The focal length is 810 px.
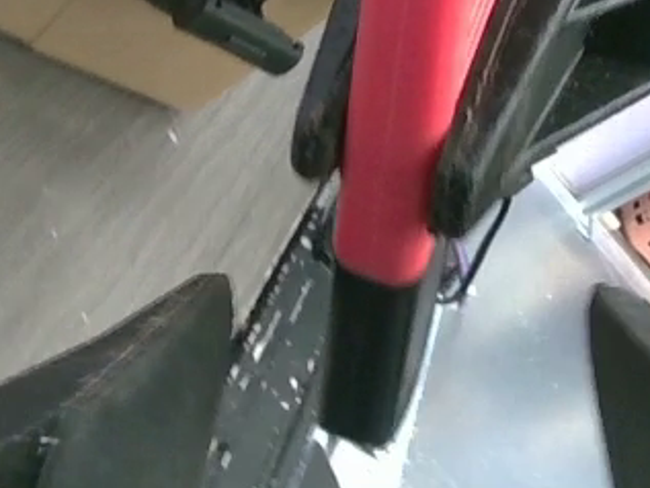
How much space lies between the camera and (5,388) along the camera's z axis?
97 mm

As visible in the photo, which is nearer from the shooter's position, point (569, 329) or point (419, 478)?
point (419, 478)

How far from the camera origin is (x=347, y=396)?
14.0cm

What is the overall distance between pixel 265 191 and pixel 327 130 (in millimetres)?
417

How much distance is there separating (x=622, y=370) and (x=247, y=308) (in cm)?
36.4

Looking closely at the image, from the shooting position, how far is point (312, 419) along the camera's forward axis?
46.5 cm

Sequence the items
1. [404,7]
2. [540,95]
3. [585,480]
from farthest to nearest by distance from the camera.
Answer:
1. [585,480]
2. [540,95]
3. [404,7]

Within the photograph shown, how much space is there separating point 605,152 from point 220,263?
1.846ft

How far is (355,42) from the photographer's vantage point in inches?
4.39

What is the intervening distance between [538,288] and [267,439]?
1.253ft

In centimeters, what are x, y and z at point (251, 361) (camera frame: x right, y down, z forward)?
(-3.9, 6.4, 45.4)

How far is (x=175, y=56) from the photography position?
0.439 metres

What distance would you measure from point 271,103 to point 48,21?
7.44 inches

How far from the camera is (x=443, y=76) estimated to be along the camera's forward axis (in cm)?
10.0

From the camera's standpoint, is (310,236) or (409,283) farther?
(310,236)

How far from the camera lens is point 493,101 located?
0.341 ft

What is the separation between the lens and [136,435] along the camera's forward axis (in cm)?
10.0

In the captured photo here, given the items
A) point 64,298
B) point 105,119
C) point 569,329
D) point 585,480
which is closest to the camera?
point 64,298

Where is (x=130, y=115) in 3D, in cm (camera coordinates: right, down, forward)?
(-11.0, -7.4, 47.0)

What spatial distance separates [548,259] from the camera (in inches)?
30.71

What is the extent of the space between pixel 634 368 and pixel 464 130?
0.041 meters

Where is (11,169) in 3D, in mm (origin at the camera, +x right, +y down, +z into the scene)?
(-149, -36, 401)

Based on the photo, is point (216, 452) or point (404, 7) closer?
point (404, 7)
